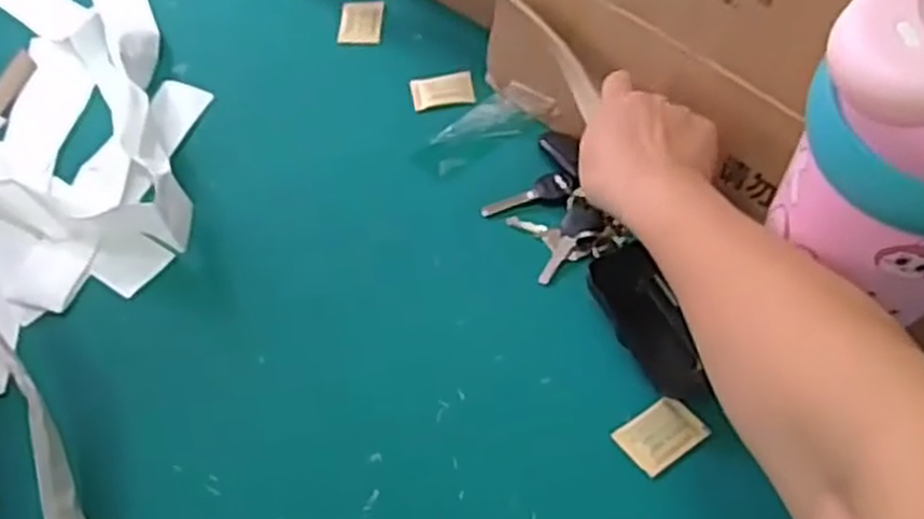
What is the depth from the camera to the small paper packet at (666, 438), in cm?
49.4
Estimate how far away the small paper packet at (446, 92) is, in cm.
67.1
